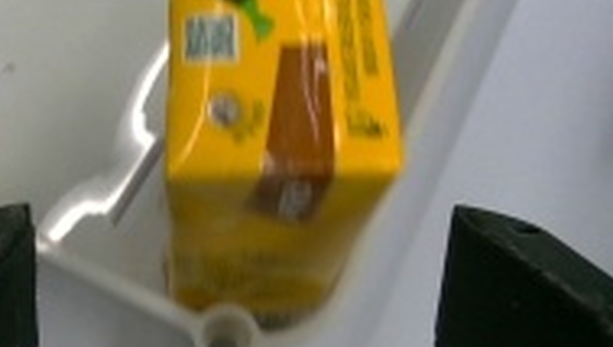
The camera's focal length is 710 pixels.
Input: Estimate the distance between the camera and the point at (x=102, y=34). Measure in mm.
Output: 252 millimeters.
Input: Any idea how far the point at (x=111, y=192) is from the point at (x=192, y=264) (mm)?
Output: 79 millimeters.
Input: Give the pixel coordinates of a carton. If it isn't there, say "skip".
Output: (x=280, y=82)
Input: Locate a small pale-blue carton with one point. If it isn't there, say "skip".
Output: skip
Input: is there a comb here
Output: No.
